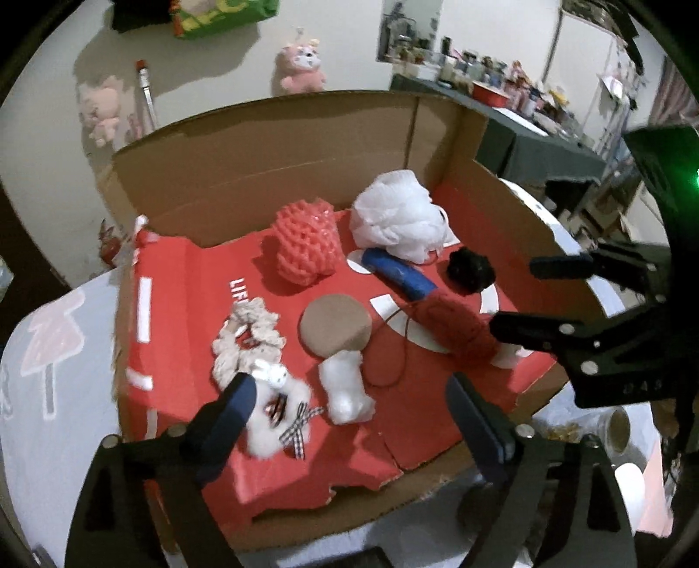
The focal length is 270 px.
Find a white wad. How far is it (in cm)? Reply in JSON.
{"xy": [347, 389], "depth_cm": 16.2}
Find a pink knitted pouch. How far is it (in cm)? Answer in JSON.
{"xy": [306, 240], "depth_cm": 19.5}
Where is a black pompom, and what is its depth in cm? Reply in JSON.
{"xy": [470, 268], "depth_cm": 22.1}
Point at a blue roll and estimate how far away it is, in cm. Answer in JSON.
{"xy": [402, 273], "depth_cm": 22.4}
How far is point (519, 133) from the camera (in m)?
0.55
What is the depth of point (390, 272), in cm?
22.8
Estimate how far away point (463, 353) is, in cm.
18.5
